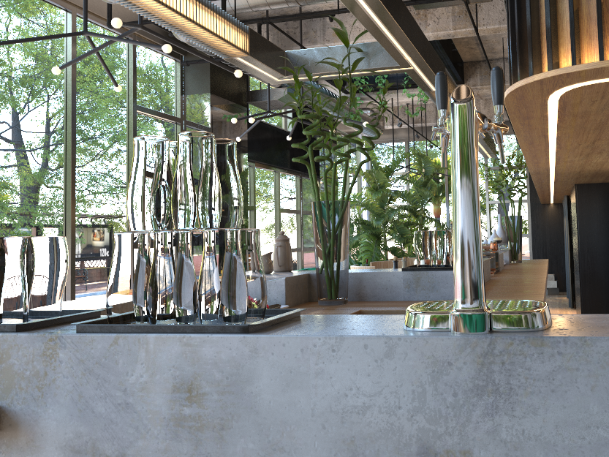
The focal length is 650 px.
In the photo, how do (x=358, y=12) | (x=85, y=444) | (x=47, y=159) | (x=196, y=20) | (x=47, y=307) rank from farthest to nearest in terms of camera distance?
(x=47, y=159), (x=196, y=20), (x=358, y=12), (x=47, y=307), (x=85, y=444)

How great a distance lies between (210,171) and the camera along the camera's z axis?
4.65 feet

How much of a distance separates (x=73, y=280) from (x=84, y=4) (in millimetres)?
2936

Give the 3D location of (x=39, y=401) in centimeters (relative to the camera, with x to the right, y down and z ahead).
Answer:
(-55, 36, 147)

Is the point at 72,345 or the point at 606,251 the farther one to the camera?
the point at 606,251

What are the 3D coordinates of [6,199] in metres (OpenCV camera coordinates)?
(-2.55, -0.26, 6.02)

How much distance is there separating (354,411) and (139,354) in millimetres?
463

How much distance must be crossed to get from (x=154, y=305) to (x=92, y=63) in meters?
6.23

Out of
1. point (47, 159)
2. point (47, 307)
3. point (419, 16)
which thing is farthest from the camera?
point (419, 16)

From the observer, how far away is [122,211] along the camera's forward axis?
7.47 m

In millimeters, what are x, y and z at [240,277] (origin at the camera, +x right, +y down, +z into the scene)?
(-129, 101, 1386)

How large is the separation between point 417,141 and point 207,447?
587 inches

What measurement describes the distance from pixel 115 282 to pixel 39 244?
306 mm

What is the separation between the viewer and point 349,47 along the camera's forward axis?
11.7 feet

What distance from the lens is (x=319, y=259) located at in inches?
128

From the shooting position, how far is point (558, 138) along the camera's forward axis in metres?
4.29

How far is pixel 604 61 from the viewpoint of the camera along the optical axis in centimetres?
241

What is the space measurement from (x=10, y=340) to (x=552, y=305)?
38.2 ft

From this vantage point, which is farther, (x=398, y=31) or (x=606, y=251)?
(x=606, y=251)

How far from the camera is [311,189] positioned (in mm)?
12166

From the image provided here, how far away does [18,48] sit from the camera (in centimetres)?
615

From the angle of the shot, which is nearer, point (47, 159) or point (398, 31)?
point (398, 31)

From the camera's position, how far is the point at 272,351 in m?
1.28
